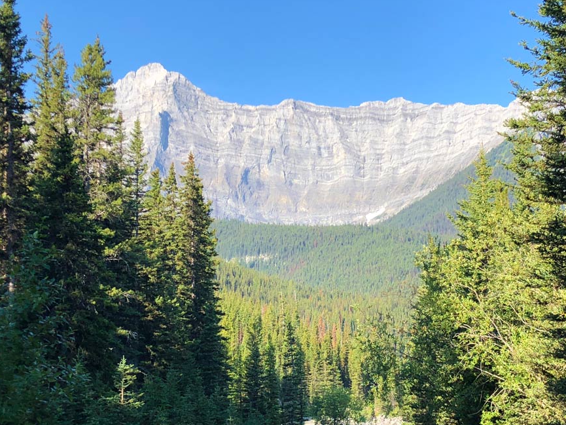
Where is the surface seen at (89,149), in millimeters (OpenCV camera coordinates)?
(-10553, -3419, 26197)

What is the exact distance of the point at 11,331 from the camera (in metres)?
6.07

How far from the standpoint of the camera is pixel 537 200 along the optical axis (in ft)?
39.2

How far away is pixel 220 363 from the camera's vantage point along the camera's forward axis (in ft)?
115

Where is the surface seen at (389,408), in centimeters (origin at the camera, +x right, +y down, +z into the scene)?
(1856, 3427, 7675)

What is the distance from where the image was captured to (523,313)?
1279 cm

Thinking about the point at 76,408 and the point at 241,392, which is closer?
the point at 76,408

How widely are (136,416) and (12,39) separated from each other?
16.5 meters

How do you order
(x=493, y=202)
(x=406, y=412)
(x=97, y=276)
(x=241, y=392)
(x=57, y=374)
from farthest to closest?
(x=241, y=392), (x=406, y=412), (x=493, y=202), (x=97, y=276), (x=57, y=374)

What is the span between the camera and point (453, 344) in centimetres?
1618

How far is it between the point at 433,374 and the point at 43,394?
55.8 feet

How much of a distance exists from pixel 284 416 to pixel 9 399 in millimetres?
55388

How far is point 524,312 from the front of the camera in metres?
12.9

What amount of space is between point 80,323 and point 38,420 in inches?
455

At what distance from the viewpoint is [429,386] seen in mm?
21647

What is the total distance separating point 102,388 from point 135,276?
9.89 metres

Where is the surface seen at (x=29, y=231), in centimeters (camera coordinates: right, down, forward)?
(-418, 33, 794)

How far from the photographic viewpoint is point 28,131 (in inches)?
816

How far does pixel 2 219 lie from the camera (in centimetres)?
2057

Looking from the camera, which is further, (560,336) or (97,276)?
(97,276)

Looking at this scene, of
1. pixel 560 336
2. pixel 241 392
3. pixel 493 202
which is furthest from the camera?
pixel 241 392

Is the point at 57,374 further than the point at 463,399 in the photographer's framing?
No

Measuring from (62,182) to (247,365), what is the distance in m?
36.9
